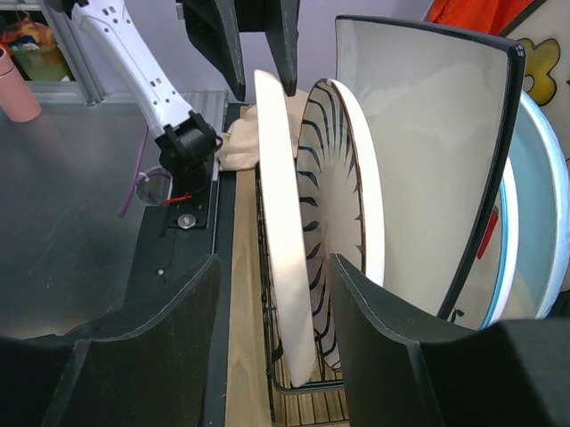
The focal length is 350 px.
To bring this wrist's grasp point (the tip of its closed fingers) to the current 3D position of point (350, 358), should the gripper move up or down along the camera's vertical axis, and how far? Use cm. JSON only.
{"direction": "down", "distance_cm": 2.2}

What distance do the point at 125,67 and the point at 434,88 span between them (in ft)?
1.514

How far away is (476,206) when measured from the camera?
0.448ft

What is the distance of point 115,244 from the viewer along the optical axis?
0.578 meters

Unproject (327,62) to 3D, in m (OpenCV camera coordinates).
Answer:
(0.089, -0.343, 0.780)

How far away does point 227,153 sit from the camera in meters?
0.697

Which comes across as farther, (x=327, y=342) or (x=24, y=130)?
(x=24, y=130)

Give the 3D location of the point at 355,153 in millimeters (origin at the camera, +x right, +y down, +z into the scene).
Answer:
(34, -30, 172)

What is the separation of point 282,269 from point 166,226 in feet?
1.629

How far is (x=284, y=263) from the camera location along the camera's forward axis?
5.86 inches

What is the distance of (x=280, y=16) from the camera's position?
0.651 ft

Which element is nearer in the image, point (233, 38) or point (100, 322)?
point (100, 322)

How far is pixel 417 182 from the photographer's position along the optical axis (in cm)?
18.1

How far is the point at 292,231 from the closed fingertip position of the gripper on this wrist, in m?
0.015

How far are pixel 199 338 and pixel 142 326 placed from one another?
0.042 meters

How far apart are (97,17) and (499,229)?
1.747 ft

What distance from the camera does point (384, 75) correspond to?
0.220m

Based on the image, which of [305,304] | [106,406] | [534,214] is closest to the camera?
[106,406]

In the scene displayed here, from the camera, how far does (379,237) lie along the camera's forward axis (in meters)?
0.163

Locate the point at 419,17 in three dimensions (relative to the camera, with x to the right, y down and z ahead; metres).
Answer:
(0.268, -0.401, 0.700)

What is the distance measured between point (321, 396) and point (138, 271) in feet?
1.083

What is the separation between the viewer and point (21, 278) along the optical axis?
535 mm

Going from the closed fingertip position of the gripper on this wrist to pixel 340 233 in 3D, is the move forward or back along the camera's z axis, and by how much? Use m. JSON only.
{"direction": "forward", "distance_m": 0.091}

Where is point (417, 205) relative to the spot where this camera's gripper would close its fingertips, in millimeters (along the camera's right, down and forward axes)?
(73, -25, 31)

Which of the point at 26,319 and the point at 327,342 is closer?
the point at 327,342

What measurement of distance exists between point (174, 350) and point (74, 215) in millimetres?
622

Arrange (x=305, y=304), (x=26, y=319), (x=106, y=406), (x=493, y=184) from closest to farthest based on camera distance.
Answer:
1. (x=106, y=406)
2. (x=493, y=184)
3. (x=305, y=304)
4. (x=26, y=319)
